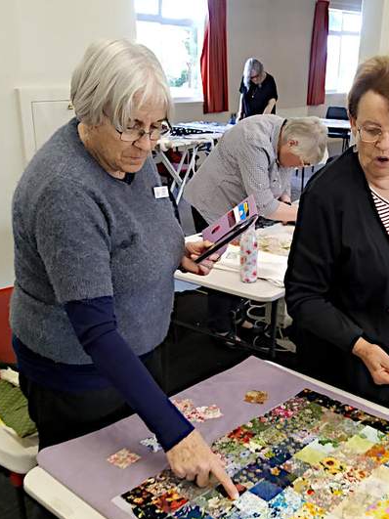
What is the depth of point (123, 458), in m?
1.126
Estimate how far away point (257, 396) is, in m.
1.351
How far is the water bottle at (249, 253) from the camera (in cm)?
233.8
